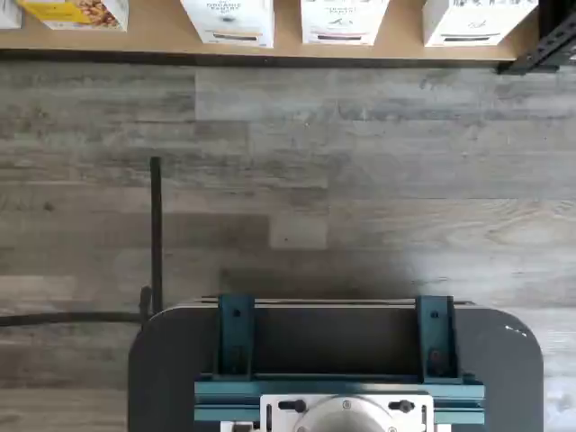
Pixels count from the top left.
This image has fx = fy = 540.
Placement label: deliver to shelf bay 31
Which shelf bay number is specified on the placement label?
The label specifies shelf bay 31.
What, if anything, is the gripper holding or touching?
No object is visibly being held or touched by the gripper.
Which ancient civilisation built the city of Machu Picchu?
The Inca civilisation
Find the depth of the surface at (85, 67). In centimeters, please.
Roughly 100.3 cm
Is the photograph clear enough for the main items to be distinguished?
Yes, the main items can be distinguished, although the fine print on the packaging is not sharp.
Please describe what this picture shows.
The picture shows a downward view of a wood-look floor, with a row of packages on a shelf along the top edge and a dark mount with teal brackets and a pale metal plate at the bottom.
